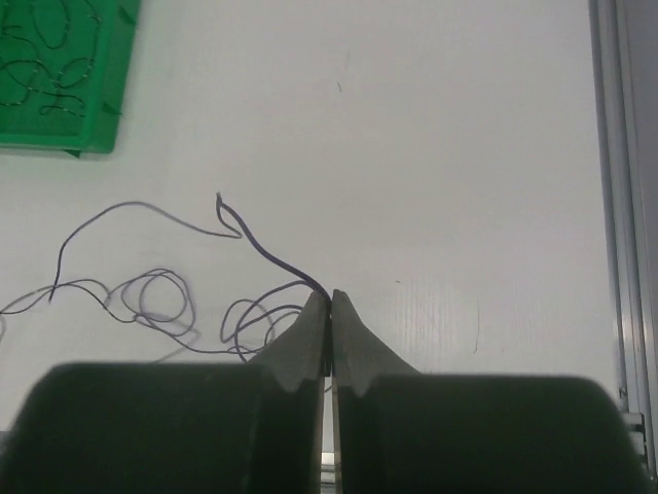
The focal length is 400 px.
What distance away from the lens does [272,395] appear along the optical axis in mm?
40

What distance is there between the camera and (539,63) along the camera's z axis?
0.47m

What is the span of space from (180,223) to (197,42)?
238 mm

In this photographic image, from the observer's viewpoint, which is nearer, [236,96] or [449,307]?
[449,307]

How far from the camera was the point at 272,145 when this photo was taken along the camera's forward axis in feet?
1.57

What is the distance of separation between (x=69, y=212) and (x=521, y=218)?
53.6 centimetres

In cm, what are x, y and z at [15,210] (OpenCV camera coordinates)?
(-39.5, -5.2, 49.8)

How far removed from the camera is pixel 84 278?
18.72 inches

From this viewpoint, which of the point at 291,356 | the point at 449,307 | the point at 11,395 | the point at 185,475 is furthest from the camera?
the point at 11,395

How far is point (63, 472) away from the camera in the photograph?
0.03 metres

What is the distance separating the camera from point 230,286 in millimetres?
458

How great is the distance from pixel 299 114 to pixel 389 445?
48.8 centimetres

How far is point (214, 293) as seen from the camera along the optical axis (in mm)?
458

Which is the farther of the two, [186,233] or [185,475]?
[186,233]

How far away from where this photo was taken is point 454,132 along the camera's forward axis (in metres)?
0.46

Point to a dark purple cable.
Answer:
[272, 257]

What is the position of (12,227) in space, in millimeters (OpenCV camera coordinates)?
(-396, -30, 495)

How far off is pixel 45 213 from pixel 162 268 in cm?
17.3
